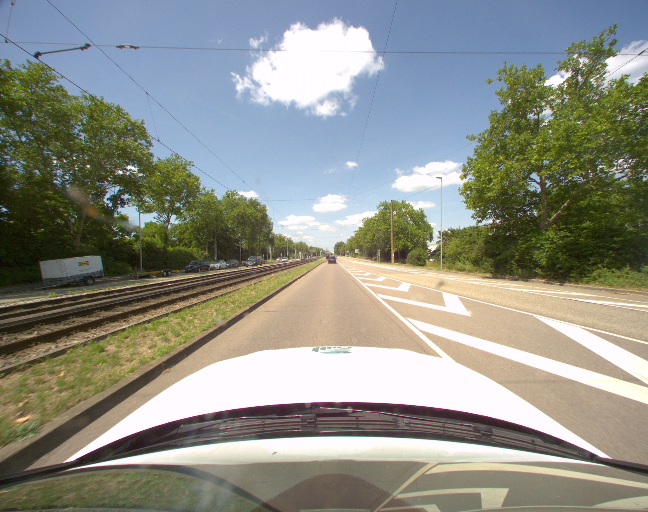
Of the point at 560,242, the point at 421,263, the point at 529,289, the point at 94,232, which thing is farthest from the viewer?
the point at 421,263

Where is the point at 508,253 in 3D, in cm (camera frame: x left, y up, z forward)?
(-1280, 5, 1728)

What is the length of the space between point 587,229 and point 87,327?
21905 millimetres

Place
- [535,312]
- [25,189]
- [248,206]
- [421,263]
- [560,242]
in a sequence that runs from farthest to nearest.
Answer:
1. [248,206]
2. [421,263]
3. [25,189]
4. [560,242]
5. [535,312]

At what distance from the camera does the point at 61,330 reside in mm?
4807

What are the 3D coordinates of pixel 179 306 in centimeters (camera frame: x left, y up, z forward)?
(460, -157, 747)

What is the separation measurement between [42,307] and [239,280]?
351 inches

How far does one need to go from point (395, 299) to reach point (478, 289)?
5.34 m

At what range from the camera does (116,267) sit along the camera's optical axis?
1003 inches

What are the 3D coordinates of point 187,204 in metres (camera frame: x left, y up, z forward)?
(21.55, 7.49, 37.06)

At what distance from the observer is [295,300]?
27.9 ft

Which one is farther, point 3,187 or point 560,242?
point 3,187

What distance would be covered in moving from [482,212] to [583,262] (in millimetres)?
5605

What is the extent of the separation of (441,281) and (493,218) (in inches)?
368

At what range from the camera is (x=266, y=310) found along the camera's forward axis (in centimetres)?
700

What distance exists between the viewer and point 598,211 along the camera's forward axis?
15774mm

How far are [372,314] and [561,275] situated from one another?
14.8 meters

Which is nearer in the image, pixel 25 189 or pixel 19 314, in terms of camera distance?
pixel 19 314

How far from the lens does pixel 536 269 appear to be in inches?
585

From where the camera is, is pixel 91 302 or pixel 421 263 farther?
pixel 421 263

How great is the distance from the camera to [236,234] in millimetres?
55633

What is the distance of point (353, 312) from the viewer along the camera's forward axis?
6628 millimetres

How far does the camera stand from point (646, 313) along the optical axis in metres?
6.56
